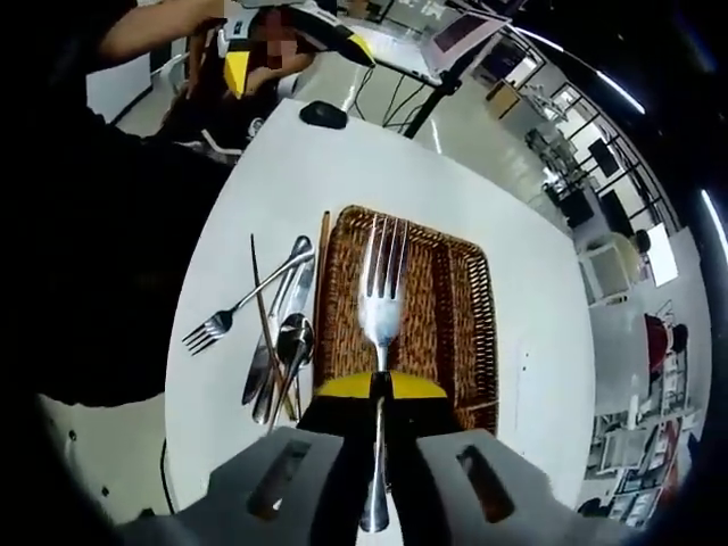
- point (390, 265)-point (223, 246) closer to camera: Point (390, 265)
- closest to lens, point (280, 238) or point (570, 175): Point (280, 238)
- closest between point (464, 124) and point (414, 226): Point (414, 226)
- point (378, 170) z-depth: 42.8 cm
